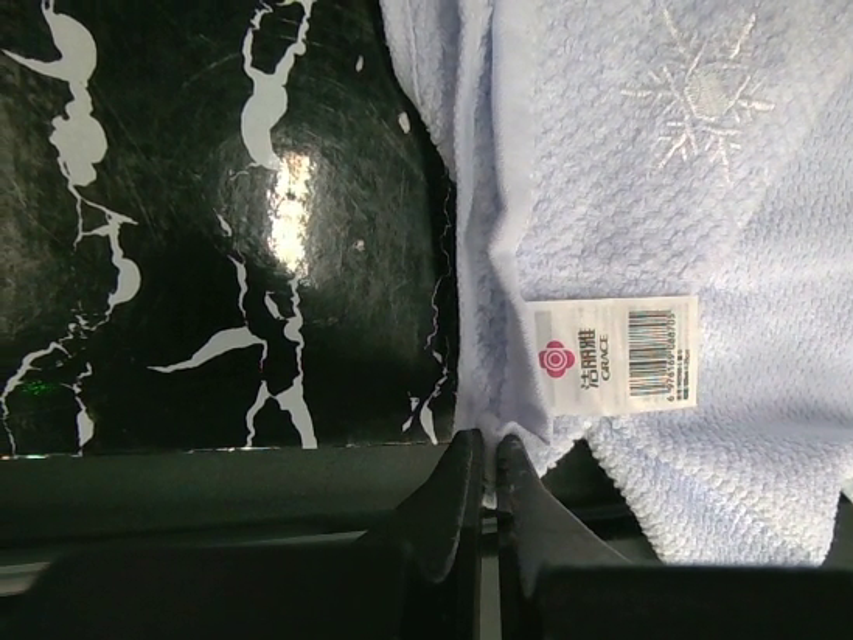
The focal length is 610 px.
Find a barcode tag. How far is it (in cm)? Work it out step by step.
Position in the image: (612, 356)
Edges: (613, 301), (617, 414)
Span in the image = sqrt((617 - 613)^2 + (414 - 301)^2) = 113 px
Physical span ≈ 3.1 cm
Depth = focal length * physical span / span in the image = 610 * 3.1 / 113 = 16.7 cm
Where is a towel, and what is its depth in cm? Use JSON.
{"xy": [581, 125], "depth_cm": 14.6}
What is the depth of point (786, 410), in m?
0.231
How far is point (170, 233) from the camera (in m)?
0.123
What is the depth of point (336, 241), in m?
0.140
